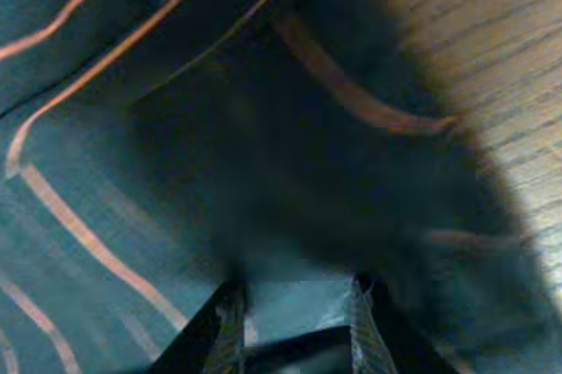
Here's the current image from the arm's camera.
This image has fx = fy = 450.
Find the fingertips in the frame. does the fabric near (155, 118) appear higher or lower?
higher
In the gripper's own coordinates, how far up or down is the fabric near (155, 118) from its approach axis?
4.2 cm up
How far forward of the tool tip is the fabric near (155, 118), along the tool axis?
0.7 cm
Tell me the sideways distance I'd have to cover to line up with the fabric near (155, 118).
2.6 cm to the left
